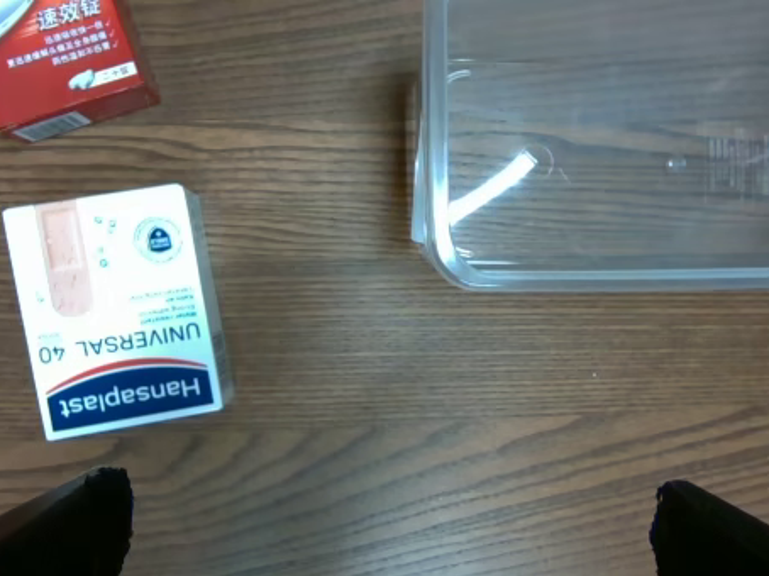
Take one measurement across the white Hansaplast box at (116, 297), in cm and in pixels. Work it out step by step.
True size ~ 10.6 cm
Opposite edges: (98, 196), (139, 424)
Size in the image = sqrt((139 - 98)**2 + (424 - 196)**2) = 232 px
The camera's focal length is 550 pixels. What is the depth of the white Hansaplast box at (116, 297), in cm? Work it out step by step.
Distance = focal length * true size / size in the image = 550 * 10.6 / 232 = 25.1 cm
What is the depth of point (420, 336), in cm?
30.0
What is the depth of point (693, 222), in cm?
31.4
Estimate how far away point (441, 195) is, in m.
0.206
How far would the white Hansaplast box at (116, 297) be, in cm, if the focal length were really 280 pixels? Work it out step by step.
Distance = focal length * true size / size in the image = 280 * 10.6 / 232 = 12.8 cm
